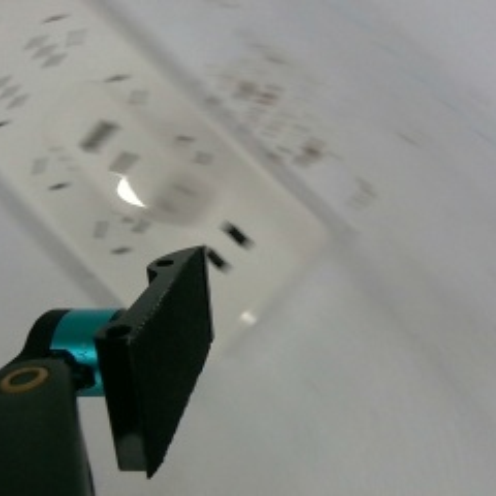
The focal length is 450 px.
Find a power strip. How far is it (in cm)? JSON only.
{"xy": [141, 182], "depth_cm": 19.8}
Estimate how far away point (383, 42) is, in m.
0.217
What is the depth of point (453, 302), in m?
0.211
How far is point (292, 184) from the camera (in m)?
0.219
